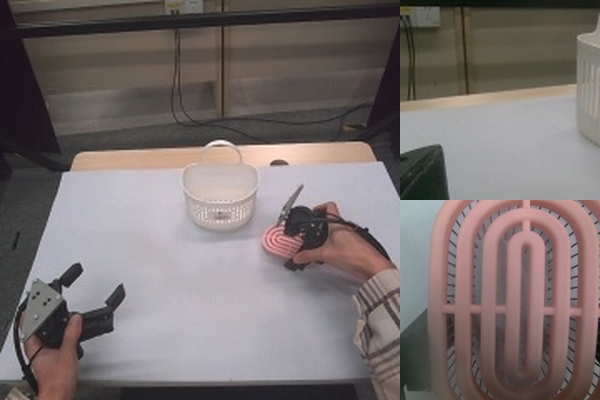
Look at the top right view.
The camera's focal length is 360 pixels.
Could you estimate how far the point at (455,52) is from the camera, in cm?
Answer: 153.8 cm
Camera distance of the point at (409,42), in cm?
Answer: 148.0 cm
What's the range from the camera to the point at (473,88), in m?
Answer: 1.649 m
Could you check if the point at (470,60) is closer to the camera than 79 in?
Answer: Yes
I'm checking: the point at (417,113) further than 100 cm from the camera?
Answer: No
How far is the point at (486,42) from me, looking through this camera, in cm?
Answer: 159.7 cm
